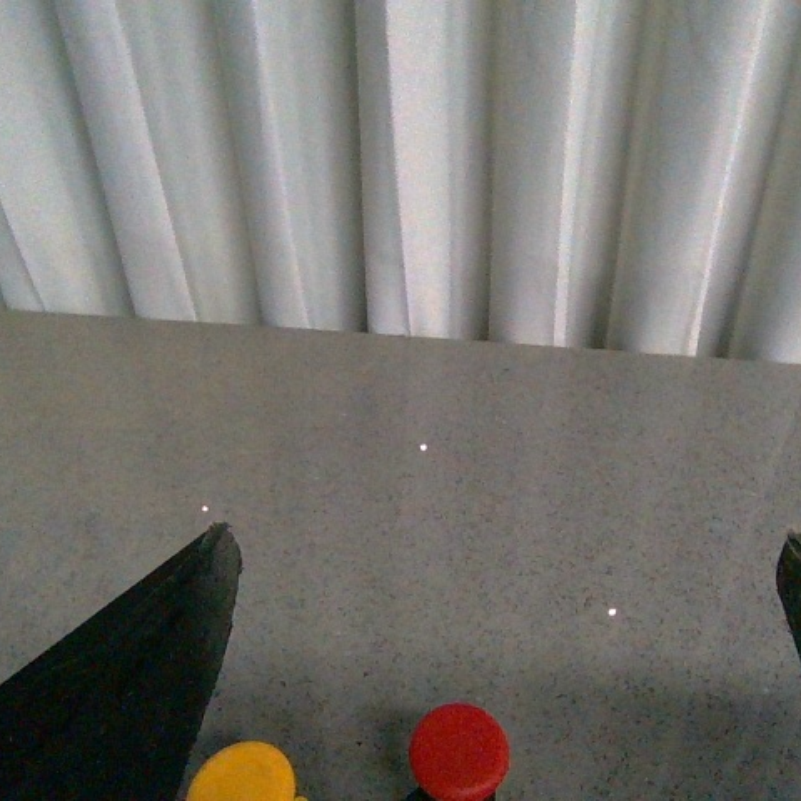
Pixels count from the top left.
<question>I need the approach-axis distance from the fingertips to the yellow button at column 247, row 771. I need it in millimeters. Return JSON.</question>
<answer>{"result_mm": 63}</answer>
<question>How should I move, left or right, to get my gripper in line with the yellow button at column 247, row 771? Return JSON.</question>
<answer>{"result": "left"}</answer>
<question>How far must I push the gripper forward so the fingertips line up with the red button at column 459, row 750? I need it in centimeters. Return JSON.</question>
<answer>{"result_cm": 7.1}</answer>
